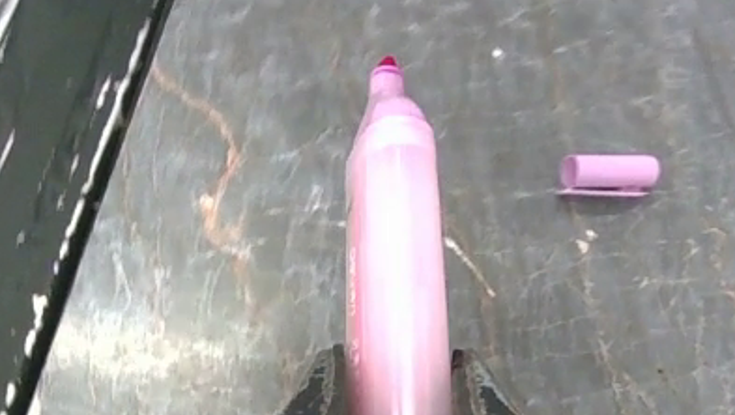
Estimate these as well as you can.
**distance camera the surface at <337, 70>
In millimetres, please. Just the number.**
394

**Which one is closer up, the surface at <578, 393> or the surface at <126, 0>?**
surface at <578, 393>

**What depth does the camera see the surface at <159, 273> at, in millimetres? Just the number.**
336

